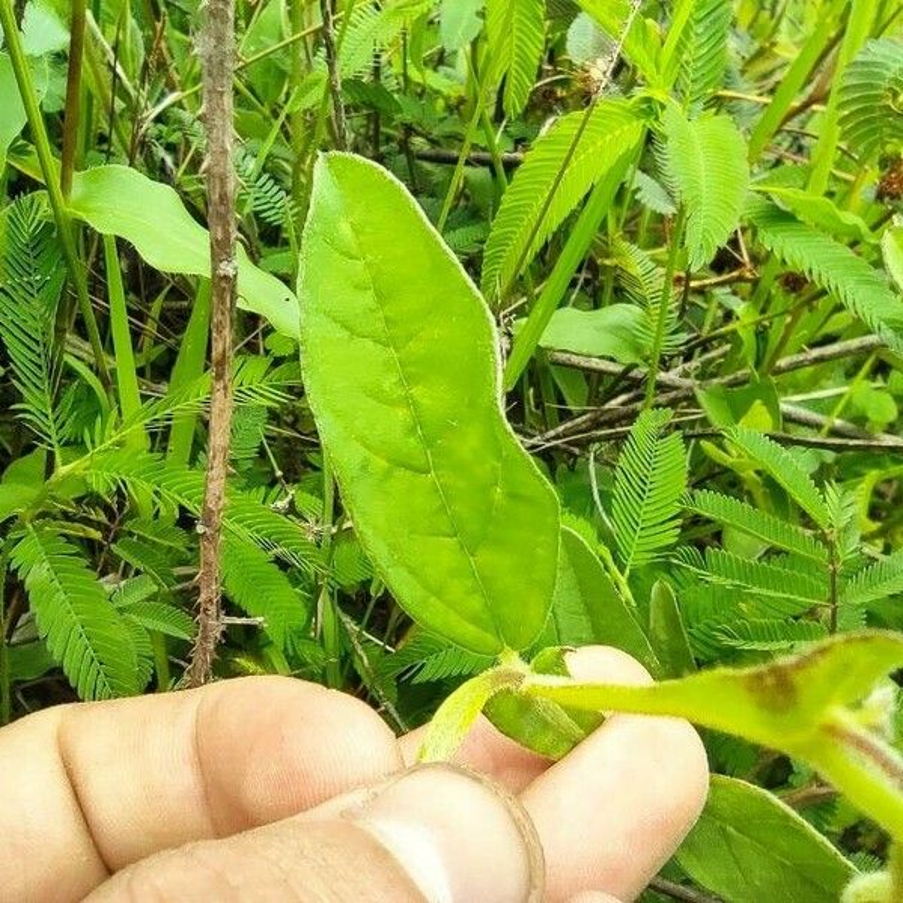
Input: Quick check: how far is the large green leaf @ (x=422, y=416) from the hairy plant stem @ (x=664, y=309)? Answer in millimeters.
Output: 108 mm.
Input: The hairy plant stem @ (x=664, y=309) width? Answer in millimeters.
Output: 2 mm.
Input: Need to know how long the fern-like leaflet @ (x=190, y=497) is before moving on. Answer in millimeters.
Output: 44 mm.
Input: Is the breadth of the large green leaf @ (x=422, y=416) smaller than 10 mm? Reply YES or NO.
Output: NO.
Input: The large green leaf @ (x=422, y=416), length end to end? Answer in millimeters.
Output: 74 mm.
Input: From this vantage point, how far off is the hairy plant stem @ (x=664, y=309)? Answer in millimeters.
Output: 349 mm.
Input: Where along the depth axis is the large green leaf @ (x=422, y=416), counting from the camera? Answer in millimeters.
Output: 254 mm.
